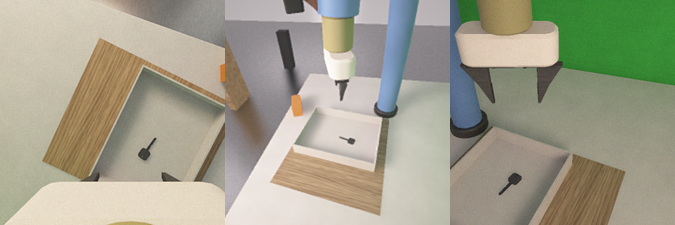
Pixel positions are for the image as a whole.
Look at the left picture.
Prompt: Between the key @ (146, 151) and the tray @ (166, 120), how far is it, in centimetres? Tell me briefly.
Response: About 7.8cm apart.

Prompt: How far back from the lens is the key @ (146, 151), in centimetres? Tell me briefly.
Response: Depth: 37.6cm.

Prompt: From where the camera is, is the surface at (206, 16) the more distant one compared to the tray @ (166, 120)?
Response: yes

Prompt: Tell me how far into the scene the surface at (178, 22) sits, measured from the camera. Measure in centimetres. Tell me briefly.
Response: The depth is 107.7cm.

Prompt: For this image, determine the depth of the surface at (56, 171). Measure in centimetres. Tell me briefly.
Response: The depth is 40.4cm.

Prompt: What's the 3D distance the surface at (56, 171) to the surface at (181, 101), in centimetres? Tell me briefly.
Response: Close to 31.0cm.

